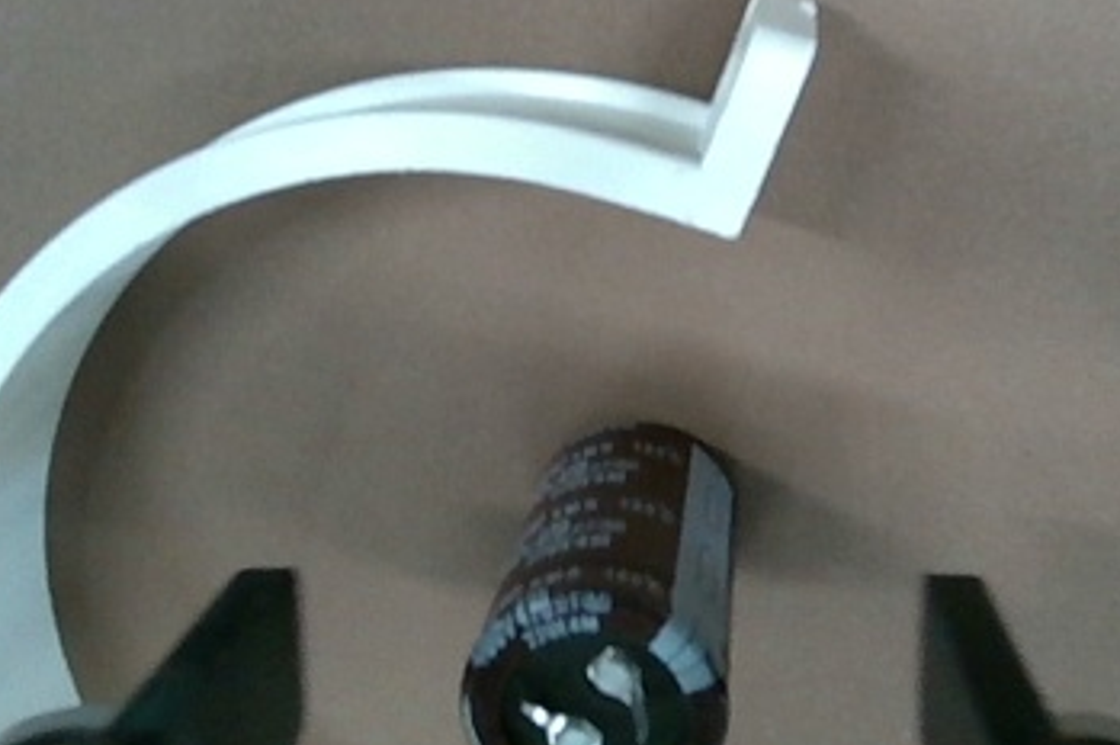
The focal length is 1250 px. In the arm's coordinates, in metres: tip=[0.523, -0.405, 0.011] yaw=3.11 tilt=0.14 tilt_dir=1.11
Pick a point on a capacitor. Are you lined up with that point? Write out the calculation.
Capacitor: pixel (595, 675)
Spot straight below the gripper: (609, 660)
Offset right in the image ≈ 0.002 m
Offset up in the image ≈ 0.016 m
Image right, in the arm's axes = (cos(yaw), sin(yaw)) = (cos(3.11), sin(3.11)) = (-1.000, 0.032)
Image up, in the arm's axes = (-sin(yaw), cos(yaw)) = (-0.032, -1.000)
Move = offset right * image right + offset up * image up = 0.002 * (-1.000, 0.032) + 0.016 * (-0.032, -1.000) = (-0.003, -0.016) m
Target = tip + move = (0.523, -0.405) + (-0.003, -0.016) = (0.520, -0.421) m
Distance to move = sqrt((-0.003)^2 + (-0.016)^2) = 0.016 m
Lined up (within 0.02 m)? 0.016 < 0.02, so yes
